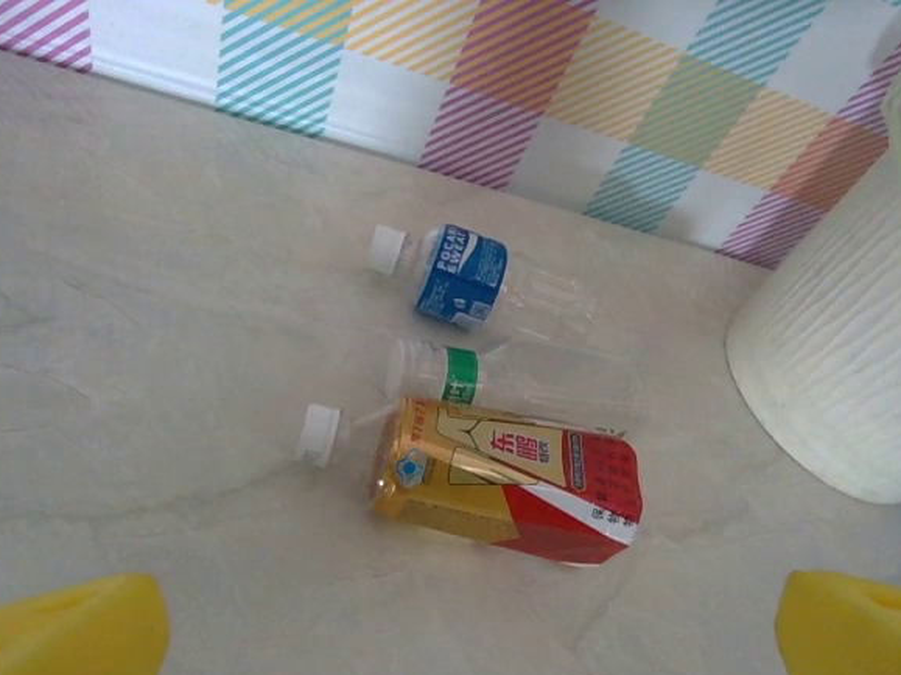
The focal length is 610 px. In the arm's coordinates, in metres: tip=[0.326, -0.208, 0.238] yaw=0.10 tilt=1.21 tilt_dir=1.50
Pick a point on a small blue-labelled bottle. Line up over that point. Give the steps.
Small blue-labelled bottle: pixel (462, 279)
Spot straight below the gripper: below the picture
Offset right in the picture ≈ 0.065 m
Offset up in the picture ≈ 0.274 m
Picture right, in the arm's axes = (cos(yaw), sin(yaw)) = (cos(0.10), sin(0.10)) = (0.995, 0.100)
Picture up, in the arm's axes = (-sin(yaw), cos(yaw)) = (-0.100, 0.995)
Move = offset right * picture right + offset up * picture up = 0.065 * (0.995, 0.100) + 0.274 * (-0.100, 0.995) = (0.037, 0.279) m
Goal = tip + move = (0.326, -0.208) + (0.037, 0.279) = (0.363, 0.071) m
Distance to move = sqrt(0.037^2 + 0.279^2) = 0.281 m
Lined up to begin with (within 0.02 m)? 0.281 >= 0.02, so no
